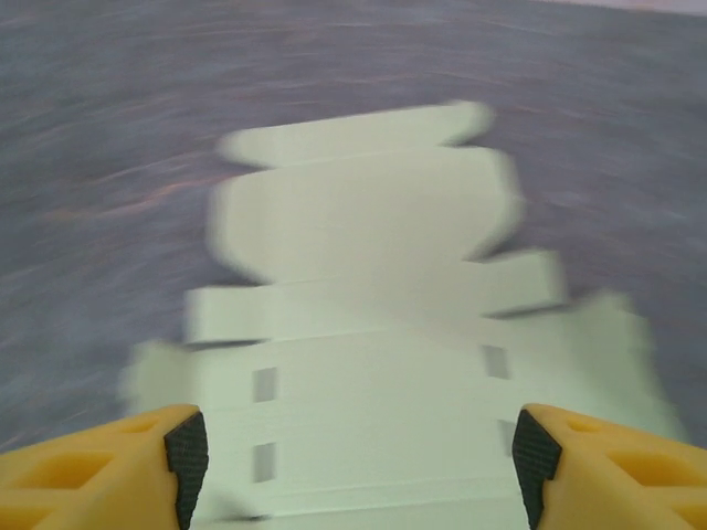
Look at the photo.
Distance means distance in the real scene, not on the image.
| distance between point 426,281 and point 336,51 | 23.7 centimetres |
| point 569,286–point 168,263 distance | 28.1 centimetres |
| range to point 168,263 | 31.6 centimetres |
